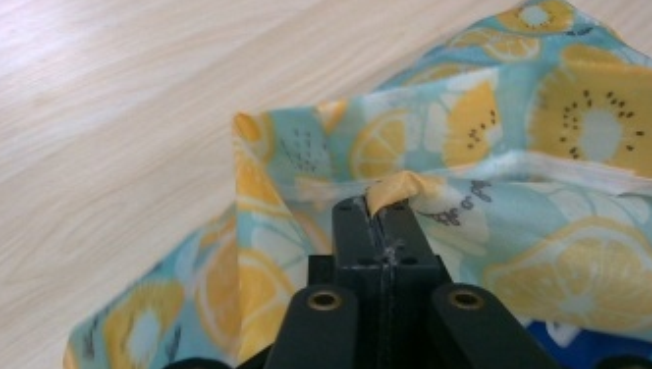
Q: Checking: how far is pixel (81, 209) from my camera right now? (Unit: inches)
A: Estimated at 8.6 in.
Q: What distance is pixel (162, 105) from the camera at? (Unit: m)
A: Pixel (162, 105) sits about 0.247 m away.
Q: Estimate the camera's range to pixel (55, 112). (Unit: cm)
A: Pixel (55, 112) sits about 23.9 cm away.
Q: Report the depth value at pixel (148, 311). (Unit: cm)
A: 18.9 cm.
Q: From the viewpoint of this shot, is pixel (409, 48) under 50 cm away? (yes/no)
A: yes
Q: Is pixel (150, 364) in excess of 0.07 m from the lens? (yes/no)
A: yes
